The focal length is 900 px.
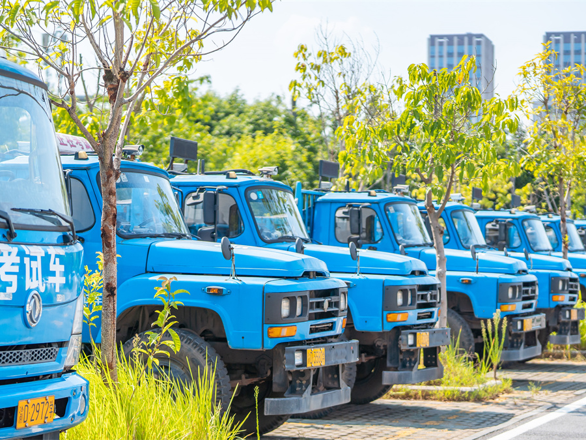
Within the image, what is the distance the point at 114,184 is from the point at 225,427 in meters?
2.18

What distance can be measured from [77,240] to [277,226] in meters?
4.77

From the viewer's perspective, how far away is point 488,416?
10.4 m

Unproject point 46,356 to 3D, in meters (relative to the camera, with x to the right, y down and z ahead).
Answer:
(-1.51, 0.84, 5.45)

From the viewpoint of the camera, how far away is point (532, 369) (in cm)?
1522

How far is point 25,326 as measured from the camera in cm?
520

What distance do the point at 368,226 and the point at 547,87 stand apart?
19.4 ft

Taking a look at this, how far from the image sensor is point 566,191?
17582 millimetres

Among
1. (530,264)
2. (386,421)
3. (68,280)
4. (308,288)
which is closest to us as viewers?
(68,280)

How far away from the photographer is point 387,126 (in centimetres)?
1214

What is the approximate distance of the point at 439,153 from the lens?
11.8 meters

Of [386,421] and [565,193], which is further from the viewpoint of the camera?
[565,193]

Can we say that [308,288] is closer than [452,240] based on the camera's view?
Yes

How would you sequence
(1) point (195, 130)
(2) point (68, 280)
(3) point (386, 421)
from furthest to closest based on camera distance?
1. (1) point (195, 130)
2. (3) point (386, 421)
3. (2) point (68, 280)

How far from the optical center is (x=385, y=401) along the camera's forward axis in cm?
1153

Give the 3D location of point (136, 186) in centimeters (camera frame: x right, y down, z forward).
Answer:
(-152, -33, 863)

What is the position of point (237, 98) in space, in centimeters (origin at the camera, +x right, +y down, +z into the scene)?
(-225, -496, 3661)

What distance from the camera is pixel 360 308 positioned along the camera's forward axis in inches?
409

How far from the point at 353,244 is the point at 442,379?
2.73 meters

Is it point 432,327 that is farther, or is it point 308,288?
point 432,327

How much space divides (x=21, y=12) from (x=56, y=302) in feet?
9.14

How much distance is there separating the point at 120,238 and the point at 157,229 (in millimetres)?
416

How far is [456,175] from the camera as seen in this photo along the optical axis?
13.4 metres
